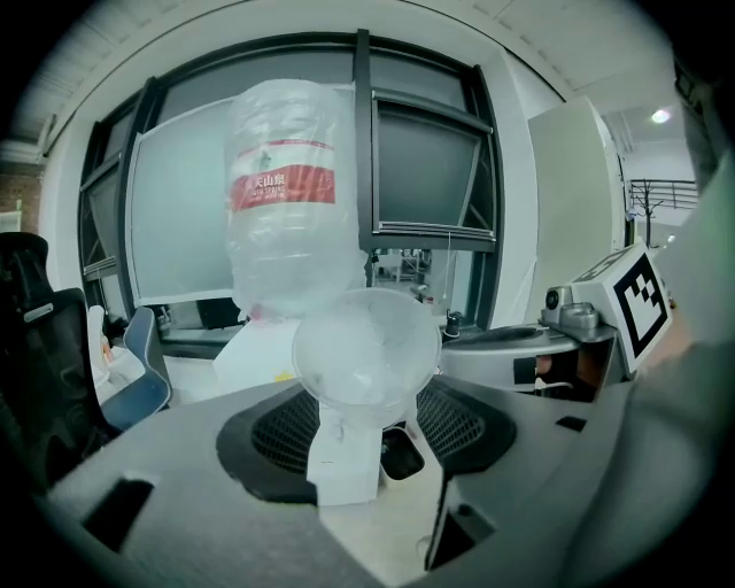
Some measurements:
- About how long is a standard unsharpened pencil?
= A standard unsharpened pencil is about 19 centimetres long.
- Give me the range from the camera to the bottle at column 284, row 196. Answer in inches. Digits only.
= 8.4
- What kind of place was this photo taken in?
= Indoors, in an office or lab
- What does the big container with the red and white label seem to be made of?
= It seems to be made of clear plastic.
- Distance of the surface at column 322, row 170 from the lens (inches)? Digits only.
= 9.0
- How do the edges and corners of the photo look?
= The corners are dark and the view is curved, as with a fisheye lens.
